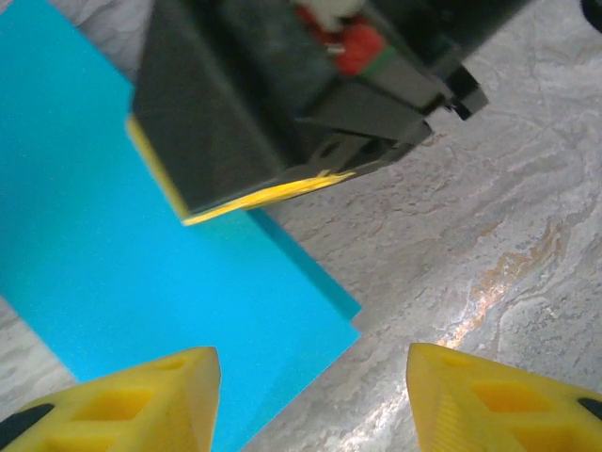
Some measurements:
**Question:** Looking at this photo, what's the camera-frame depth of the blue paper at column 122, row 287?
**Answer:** 13.4 centimeters

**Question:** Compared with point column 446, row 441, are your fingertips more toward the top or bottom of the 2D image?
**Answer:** top

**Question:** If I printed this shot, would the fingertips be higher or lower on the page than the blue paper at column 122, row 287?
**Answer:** lower

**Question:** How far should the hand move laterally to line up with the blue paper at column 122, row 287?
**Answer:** left: 6.9 centimeters

